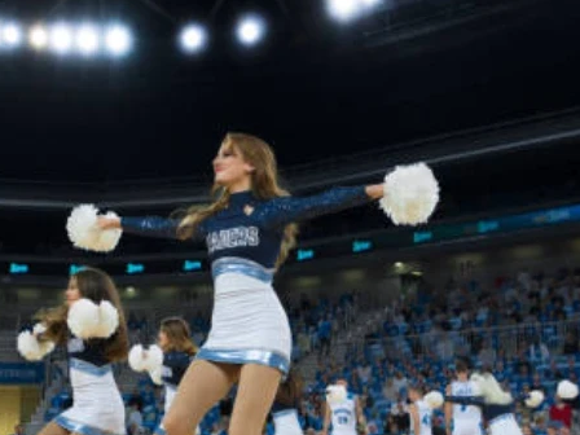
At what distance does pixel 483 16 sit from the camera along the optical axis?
29697 millimetres

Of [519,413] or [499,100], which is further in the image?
[499,100]

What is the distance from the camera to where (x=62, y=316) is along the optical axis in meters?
6.61

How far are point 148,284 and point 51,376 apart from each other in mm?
5834

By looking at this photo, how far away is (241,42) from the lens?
32617 mm

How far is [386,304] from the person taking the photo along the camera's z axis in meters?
35.7

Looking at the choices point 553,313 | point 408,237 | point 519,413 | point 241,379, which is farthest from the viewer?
point 408,237

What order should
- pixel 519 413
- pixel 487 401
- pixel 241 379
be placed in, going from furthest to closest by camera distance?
pixel 519 413 → pixel 487 401 → pixel 241 379

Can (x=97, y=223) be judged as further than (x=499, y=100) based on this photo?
No

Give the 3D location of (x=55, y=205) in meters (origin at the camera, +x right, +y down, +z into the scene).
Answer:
(-8.84, -0.48, 35.66)

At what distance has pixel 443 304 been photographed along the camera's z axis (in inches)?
1304

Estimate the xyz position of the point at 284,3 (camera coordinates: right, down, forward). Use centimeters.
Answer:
(-23, -697, 3202)

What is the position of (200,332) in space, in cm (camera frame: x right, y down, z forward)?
(-337, 429, 3569)

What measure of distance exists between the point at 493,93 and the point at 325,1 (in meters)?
6.20

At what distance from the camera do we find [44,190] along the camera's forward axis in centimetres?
3600

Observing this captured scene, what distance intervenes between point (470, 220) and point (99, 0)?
14.5 metres

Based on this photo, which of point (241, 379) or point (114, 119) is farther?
point (114, 119)

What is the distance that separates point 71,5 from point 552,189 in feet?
56.5

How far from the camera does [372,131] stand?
3424cm

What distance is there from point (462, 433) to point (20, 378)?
22.5 meters

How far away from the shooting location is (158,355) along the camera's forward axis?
8.05m

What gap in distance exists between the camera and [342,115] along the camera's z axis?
3434cm

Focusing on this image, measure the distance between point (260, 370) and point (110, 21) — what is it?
3011cm
